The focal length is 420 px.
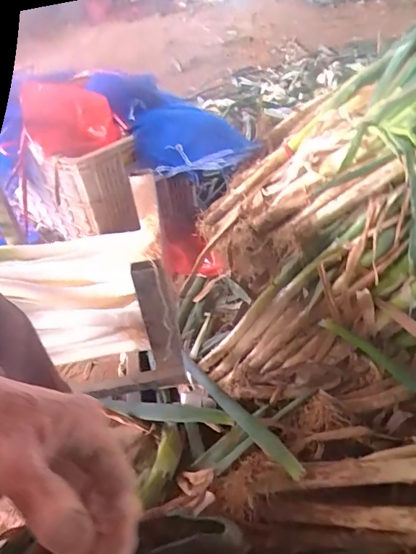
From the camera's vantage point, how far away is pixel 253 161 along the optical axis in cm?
96.9

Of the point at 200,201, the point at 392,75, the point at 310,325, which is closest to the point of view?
the point at 310,325

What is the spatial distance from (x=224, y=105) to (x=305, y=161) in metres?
1.561

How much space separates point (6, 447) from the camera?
19.7 cm

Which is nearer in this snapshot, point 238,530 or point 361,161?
point 238,530

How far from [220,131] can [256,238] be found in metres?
0.343

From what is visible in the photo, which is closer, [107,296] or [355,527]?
[355,527]

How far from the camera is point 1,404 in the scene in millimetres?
210

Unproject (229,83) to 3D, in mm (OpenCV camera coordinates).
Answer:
(125, -1135, 2474)

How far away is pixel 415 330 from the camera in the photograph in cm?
67.7

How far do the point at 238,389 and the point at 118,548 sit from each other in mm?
561

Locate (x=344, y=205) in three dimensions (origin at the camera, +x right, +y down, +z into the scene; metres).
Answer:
(0.242, -0.126, 0.751)

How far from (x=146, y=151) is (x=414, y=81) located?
1.906ft

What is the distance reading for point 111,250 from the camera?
0.751 metres

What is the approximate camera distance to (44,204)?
124.6 centimetres

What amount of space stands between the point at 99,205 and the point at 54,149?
0.166 metres

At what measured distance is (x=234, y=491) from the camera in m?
0.562

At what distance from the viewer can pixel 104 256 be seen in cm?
75.2

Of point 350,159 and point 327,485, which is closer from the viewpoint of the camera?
point 327,485

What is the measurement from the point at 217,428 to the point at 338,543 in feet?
0.868

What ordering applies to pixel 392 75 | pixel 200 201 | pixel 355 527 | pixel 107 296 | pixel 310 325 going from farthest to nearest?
pixel 200 201 → pixel 392 75 → pixel 310 325 → pixel 107 296 → pixel 355 527

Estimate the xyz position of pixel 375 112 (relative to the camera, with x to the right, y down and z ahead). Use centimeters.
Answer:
(30.6, -30.0, 77.0)

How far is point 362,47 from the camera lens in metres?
2.113
